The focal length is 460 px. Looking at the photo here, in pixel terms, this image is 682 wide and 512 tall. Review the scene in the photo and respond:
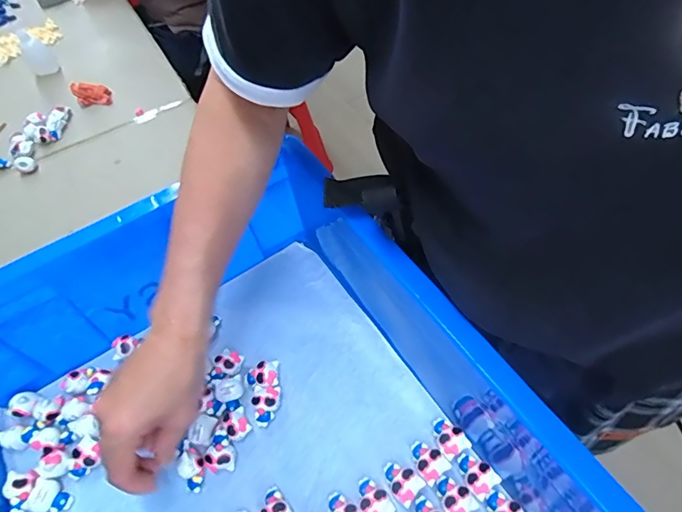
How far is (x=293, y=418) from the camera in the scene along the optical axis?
0.441 meters

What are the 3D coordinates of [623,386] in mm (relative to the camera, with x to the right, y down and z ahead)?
(206, 95, 325)

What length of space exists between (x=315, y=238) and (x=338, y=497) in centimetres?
27.7

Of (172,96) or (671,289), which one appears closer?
(671,289)

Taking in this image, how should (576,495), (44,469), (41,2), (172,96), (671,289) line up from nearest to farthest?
(671,289), (576,495), (44,469), (172,96), (41,2)

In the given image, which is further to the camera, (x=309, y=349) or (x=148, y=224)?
(x=309, y=349)

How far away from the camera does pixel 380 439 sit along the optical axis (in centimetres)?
42.1

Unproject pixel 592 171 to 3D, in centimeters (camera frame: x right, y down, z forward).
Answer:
(10.9, -3.7, 19.2)

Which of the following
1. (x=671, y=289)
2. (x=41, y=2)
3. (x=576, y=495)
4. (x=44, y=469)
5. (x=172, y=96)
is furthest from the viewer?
(x=41, y=2)

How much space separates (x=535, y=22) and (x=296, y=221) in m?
0.399

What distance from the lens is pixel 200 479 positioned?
41.4 cm

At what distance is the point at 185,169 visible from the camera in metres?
0.381

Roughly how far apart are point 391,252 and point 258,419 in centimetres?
20.3

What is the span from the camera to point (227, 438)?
16.60 inches

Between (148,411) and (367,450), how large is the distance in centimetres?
18.9

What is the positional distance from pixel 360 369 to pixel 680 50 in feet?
1.228

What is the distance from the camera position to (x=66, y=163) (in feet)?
2.340

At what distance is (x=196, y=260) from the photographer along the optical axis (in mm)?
358

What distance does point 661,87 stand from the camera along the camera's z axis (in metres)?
0.157

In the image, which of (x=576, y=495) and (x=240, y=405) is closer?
(x=576, y=495)

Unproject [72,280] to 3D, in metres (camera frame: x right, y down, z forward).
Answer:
(-0.239, 0.022, 0.429)

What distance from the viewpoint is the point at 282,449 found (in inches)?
16.81

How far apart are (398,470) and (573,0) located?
359 mm
